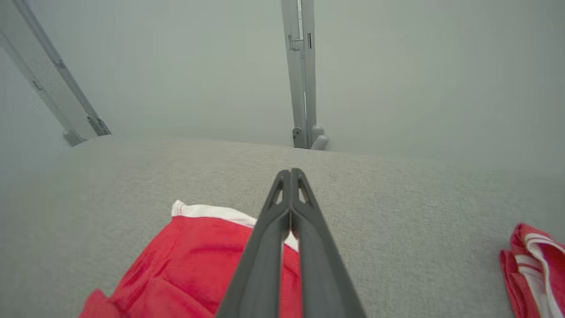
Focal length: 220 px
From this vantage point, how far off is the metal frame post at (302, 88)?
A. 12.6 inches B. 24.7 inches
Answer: B.
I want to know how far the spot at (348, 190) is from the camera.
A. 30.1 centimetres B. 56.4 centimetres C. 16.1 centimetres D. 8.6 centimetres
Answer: A.
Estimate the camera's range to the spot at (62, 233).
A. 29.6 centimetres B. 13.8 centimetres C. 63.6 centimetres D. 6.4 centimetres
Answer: A.
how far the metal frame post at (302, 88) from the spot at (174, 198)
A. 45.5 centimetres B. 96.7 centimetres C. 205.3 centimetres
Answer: A.
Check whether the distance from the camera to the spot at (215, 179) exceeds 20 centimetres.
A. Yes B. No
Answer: A.
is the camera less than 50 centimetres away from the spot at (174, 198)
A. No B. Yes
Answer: B.
